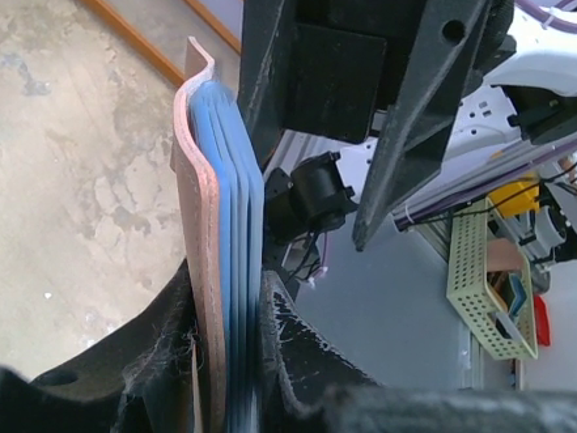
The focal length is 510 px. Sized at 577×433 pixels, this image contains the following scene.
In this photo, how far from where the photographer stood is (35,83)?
1.737 ft

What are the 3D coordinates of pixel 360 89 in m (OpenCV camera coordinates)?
(0.031, -0.054, 0.218)

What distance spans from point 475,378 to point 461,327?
0.098 meters

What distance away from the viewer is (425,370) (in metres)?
0.869

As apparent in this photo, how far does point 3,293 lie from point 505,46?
440 millimetres

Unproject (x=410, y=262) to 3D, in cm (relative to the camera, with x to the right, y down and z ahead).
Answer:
(22.8, 8.6, 98.1)

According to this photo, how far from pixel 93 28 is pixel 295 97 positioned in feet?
1.648

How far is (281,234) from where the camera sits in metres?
0.684

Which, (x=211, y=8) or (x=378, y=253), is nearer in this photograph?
(x=211, y=8)

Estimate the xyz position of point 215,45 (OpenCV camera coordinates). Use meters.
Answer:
(-0.117, -0.272, 0.793)

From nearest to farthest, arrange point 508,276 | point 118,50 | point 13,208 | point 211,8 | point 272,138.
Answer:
1. point 272,138
2. point 13,208
3. point 118,50
4. point 211,8
5. point 508,276

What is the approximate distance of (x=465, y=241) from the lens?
110.1 cm

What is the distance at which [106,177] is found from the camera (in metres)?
0.552

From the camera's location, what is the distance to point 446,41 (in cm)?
17.4

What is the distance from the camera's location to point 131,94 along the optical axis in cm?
62.7

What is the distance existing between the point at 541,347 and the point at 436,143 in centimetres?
357.0

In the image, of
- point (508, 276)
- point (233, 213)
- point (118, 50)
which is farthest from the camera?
point (508, 276)

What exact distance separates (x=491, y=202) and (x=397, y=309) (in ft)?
1.454

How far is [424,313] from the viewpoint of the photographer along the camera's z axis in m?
0.939

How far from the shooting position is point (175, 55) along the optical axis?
2.359 feet

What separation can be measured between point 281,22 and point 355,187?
433mm

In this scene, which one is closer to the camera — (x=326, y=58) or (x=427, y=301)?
(x=326, y=58)

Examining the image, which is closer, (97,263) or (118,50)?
(97,263)
